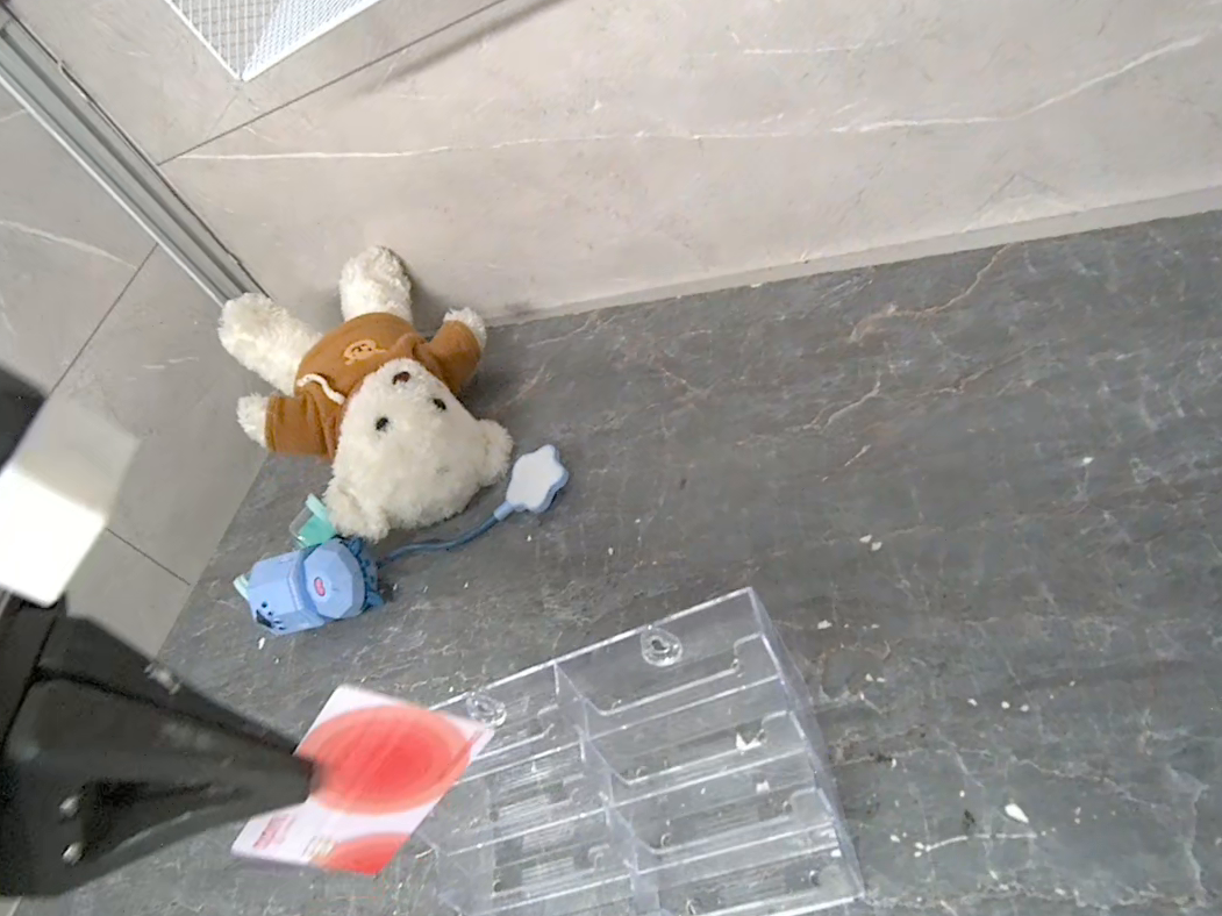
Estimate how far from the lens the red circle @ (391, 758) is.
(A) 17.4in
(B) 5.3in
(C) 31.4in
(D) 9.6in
D
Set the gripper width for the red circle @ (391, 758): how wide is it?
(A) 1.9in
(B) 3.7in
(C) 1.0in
A
